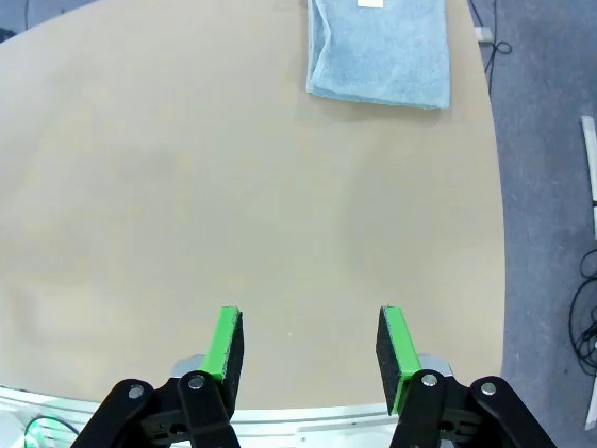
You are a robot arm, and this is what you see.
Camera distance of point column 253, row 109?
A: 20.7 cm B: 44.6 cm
B
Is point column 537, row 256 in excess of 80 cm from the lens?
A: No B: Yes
B
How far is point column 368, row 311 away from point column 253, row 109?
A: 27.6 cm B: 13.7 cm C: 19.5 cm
A
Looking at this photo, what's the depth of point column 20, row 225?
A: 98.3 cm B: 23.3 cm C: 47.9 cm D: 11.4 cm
C
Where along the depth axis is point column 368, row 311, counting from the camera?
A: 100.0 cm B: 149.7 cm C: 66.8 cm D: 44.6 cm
D
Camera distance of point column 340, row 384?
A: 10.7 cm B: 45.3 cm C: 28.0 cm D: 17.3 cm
B
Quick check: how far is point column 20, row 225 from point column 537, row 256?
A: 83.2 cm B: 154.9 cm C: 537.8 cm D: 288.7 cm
B
